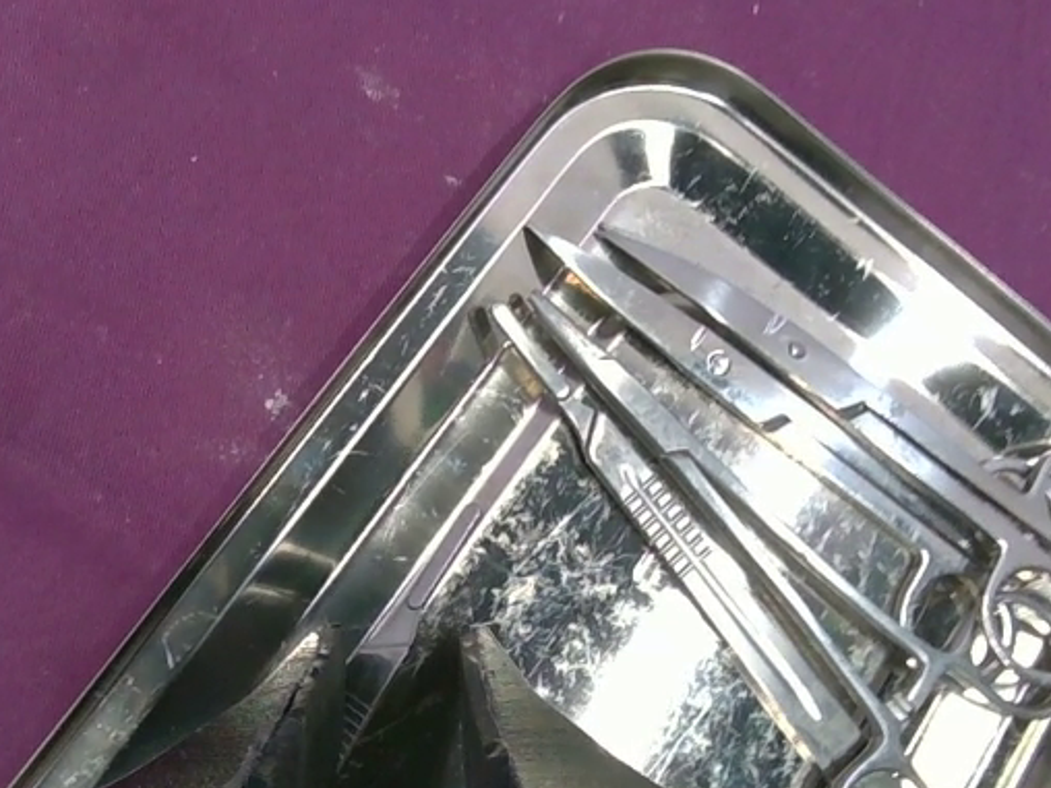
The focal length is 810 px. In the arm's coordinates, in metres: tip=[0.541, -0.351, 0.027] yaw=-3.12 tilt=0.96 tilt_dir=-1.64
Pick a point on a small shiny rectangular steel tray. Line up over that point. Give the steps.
Small shiny rectangular steel tray: at (431, 505)
Going straight down, the gripper lands at: (401, 635)
Offset right in the picture ≈ 0.006 m
Offset up in the picture ≈ 0.025 m
Picture right, in the arm's axes = (cos(yaw), sin(yaw)) = (cos(-3.12), sin(-3.12)) = (-1.000, -0.022)
Picture up, in the arm's axes = (-sin(yaw), cos(yaw)) = (0.022, -1.000)
Move = offset right × picture right + offset up × picture up = 0.006 × (-1.000, -0.022) + 0.025 × (0.022, -1.000) = (-0.005, -0.025) m
Target = tip + move = (0.541, -0.351) + (-0.005, -0.025) = (0.536, -0.376) m
Distance to move = √((-0.005)² + (-0.025)²) = 0.025 m
Lined up to begin with (within 0.02 m)? 0.025 ≥ 0.02, so no
